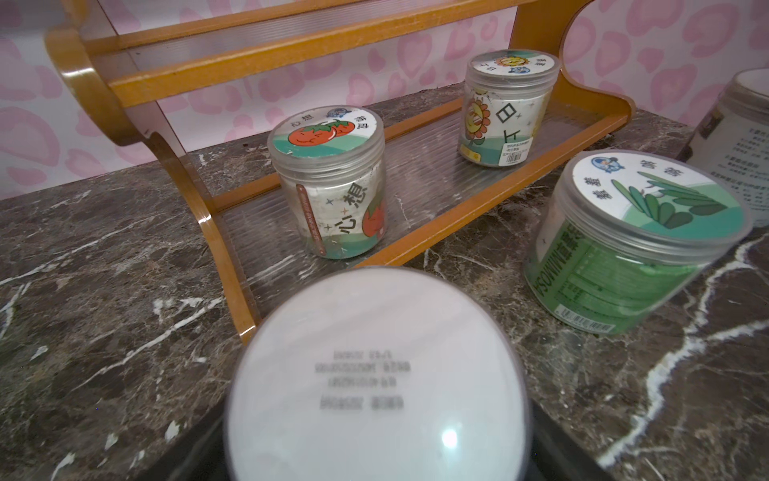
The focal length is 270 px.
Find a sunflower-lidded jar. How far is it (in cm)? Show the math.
Position in the image: (511, 79)
Edge pixels: (464, 103), (544, 112)
Size in pixels = sqrt((544 - 464)^2 + (112 - 103)^2) = 81 px
Real size: about 7.6 cm
Distance from the camera = focal length * real size / size in pixels = 270 * 7.6 / 81 = 25.3 cm
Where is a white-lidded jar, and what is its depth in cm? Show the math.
Position in the image: (327, 144)
Edge pixels: (281, 183), (385, 180)
Size in pixels = sqrt((385 - 281)^2 + (183 - 180)^2) = 104 px
Real size: about 7.4 cm
Distance from the camera = focal length * real size / size in pixels = 270 * 7.4 / 104 = 19.2 cm
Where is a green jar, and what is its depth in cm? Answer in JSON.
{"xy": [642, 219], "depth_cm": 13.6}
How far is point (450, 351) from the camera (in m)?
0.073
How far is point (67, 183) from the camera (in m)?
0.416
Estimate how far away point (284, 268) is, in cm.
24.5
